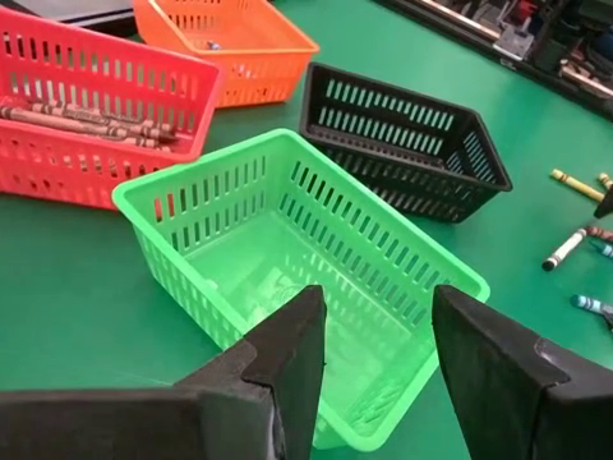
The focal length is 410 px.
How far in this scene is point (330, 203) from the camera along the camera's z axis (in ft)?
0.822

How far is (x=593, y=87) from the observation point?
638 millimetres

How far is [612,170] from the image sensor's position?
1.630 feet

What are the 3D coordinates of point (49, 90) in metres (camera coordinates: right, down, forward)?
(-0.172, -0.094, 0.291)

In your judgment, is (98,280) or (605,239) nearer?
(98,280)

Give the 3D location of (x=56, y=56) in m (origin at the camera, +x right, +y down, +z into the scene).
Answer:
(-0.159, -0.111, 0.277)

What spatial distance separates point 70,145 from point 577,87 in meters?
0.723

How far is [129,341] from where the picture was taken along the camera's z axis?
0.666ft

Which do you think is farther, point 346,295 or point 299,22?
point 299,22

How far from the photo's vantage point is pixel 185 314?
220 millimetres

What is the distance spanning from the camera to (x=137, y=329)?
208mm

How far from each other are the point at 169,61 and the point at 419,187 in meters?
0.189

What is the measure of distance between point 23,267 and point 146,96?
0.456 ft

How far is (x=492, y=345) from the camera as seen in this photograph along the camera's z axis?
0.069m

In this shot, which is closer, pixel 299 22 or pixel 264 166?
pixel 264 166

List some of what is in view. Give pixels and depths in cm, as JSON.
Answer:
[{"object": "green tray", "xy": [313, 257], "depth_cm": 26.4}]

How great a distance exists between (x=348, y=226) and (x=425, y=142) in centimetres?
17.4

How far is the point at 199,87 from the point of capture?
28.9cm
